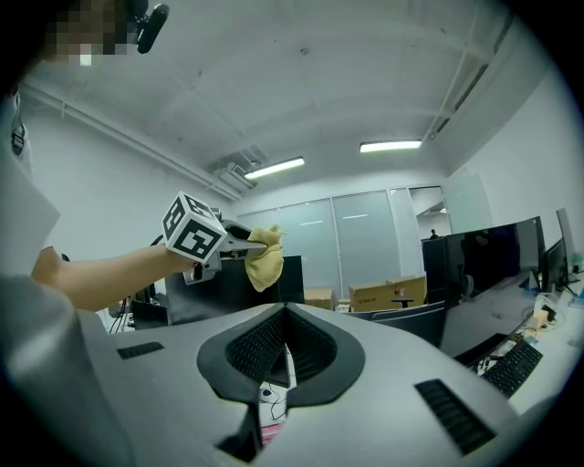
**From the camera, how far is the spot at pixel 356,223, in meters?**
It's roughly 2.545 m from the lens.

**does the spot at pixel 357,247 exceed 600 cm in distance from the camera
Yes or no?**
no

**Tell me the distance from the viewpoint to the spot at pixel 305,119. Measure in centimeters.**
I'd estimate 199.2 cm.

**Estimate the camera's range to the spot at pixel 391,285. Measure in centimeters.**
About 178.6 cm.

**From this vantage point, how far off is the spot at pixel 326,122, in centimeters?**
I'd estimate 217.1 cm.

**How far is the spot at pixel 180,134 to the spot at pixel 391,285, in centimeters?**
approx 459.2 cm

